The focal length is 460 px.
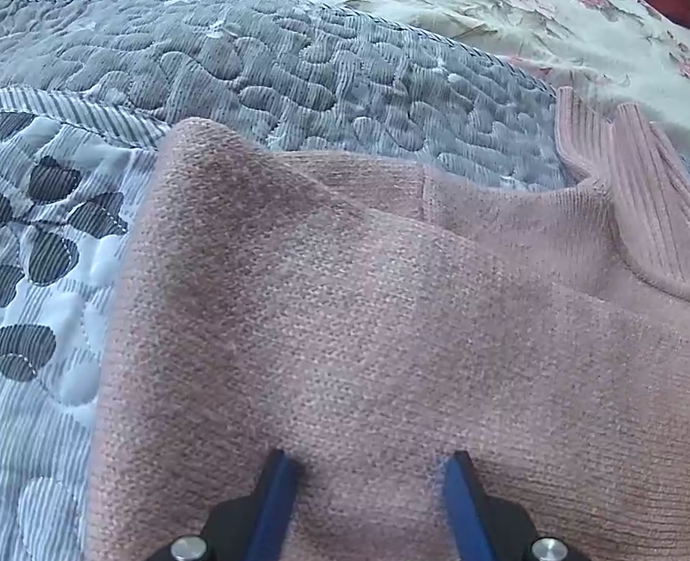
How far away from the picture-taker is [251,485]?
103mm

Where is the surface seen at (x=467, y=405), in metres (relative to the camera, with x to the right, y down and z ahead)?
(0.036, 0.037, 0.129)

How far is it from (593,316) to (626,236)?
0.084m

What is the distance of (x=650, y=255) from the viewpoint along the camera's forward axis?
0.221 metres

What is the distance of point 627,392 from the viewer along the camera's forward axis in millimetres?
149

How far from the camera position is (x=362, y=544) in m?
0.101

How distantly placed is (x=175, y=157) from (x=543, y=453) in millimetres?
149

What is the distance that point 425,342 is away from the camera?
136 millimetres

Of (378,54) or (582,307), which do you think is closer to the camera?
(582,307)

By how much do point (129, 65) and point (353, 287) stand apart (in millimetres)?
156

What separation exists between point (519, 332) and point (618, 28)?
23.17 inches

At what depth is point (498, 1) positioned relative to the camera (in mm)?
401

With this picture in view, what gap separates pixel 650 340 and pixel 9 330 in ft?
0.817

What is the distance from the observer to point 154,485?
89 mm

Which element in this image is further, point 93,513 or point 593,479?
point 593,479

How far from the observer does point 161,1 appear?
23.5 cm

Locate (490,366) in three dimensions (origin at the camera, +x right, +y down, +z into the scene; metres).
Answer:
(0.046, 0.027, 0.139)

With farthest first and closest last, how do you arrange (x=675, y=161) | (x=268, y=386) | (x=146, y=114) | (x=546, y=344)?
(x=675, y=161)
(x=146, y=114)
(x=546, y=344)
(x=268, y=386)

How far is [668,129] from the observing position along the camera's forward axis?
12.44 inches

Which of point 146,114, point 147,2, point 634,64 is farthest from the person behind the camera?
point 634,64

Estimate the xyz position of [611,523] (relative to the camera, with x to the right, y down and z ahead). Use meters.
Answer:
(0.087, 0.076, 0.115)

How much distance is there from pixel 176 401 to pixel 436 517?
73mm
